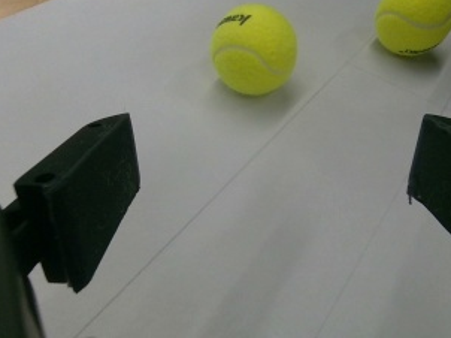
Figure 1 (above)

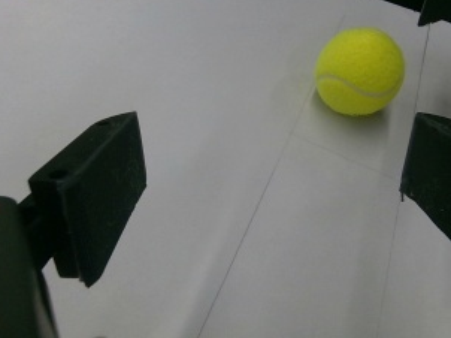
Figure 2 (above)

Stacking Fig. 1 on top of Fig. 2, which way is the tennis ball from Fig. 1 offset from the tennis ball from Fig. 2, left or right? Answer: Left
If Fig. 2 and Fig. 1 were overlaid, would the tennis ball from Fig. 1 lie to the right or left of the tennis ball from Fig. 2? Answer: Left
